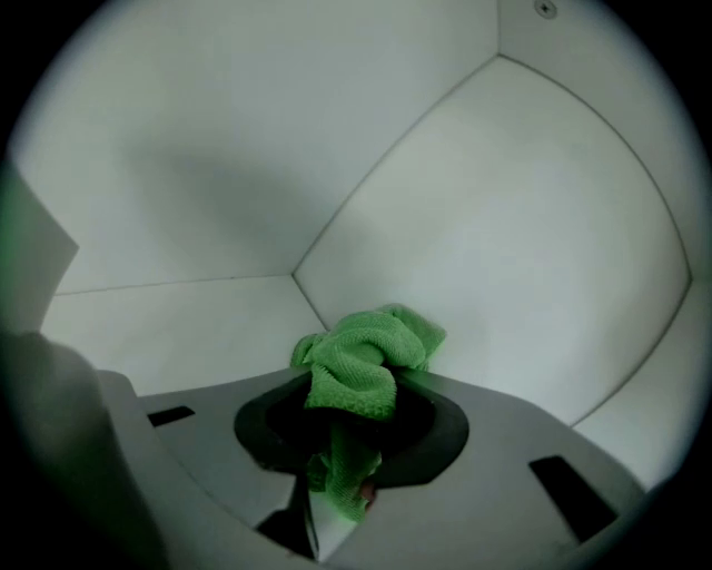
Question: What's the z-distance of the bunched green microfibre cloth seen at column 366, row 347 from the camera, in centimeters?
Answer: around 8.9 centimeters

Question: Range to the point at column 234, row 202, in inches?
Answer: around 2.9 inches

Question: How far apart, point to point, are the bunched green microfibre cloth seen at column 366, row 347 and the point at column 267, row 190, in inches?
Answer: around 4.1 inches

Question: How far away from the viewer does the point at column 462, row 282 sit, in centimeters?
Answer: around 9.1 centimeters

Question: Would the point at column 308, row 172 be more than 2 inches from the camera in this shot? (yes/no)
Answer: yes

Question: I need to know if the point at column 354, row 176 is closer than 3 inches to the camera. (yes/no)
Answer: no

